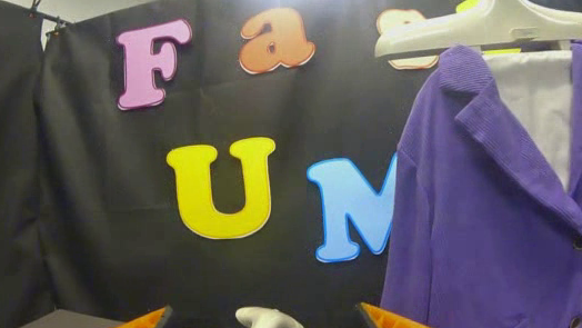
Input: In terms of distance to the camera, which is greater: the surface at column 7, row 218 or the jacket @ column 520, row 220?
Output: surface at column 7, row 218
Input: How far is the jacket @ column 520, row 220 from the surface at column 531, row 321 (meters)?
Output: 0.150
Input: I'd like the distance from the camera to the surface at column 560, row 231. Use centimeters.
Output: 31.5
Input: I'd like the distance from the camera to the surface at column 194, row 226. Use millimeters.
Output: 908
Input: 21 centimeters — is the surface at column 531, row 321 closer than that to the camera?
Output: No
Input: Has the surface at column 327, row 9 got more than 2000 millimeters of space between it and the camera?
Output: No
